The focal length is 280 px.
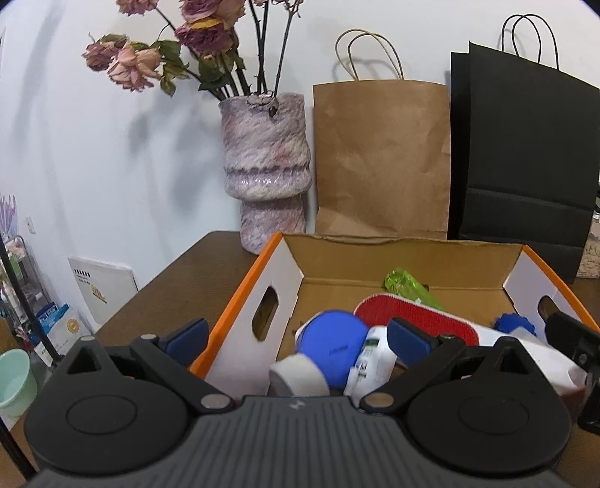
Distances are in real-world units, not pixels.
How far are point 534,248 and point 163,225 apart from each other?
739mm

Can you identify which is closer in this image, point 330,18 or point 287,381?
point 287,381

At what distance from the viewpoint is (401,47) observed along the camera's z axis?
0.33 m

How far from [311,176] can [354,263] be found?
15.4 centimetres

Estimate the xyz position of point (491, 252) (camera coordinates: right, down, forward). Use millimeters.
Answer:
(240, 2, 290)

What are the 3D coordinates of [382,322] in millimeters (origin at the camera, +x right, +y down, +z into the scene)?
(73, 63, 231)

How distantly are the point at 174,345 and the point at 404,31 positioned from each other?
0.49m

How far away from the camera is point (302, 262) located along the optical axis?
0.35m

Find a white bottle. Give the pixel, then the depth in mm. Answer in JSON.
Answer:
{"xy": [369, 360], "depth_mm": 184}

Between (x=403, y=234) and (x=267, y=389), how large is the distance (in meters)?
0.28

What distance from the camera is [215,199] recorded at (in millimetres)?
544

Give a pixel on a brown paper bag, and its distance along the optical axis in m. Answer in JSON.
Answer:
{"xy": [383, 158], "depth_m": 0.364}

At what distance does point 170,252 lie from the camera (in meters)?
0.65

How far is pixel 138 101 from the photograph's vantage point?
0.48 meters

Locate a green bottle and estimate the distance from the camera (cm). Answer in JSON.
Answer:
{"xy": [405, 283], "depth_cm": 29.7}

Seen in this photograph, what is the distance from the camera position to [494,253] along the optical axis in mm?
290

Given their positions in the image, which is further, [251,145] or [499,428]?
[251,145]

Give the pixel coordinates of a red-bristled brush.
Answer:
(405,312)

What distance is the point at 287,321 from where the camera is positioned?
0.28m

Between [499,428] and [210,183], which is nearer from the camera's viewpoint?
[499,428]

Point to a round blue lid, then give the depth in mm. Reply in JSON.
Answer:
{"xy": [334, 338], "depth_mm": 210}

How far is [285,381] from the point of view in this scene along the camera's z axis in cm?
17.2
